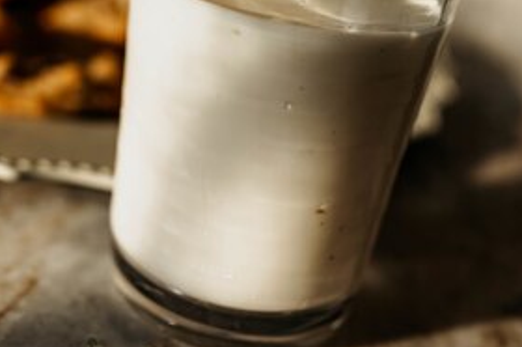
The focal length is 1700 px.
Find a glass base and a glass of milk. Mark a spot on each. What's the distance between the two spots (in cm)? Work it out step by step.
Glass base: pixel (226, 318), depth ≈ 41.2 cm
Glass of milk: pixel (280, 43), depth ≈ 38.0 cm
Offset in the image plane ≈ 6.9 cm
Depth offset = 41.2 − 38.0 = 3.2 cm
Straight-line distance = √(offset in the image plane² + depth offset²) = √(6.9² + 3.2²) = 7.6 cm
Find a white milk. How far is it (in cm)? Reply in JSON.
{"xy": [261, 137], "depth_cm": 39.3}
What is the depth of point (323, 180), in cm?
39.9
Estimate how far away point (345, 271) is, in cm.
42.0
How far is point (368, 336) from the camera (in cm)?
43.2
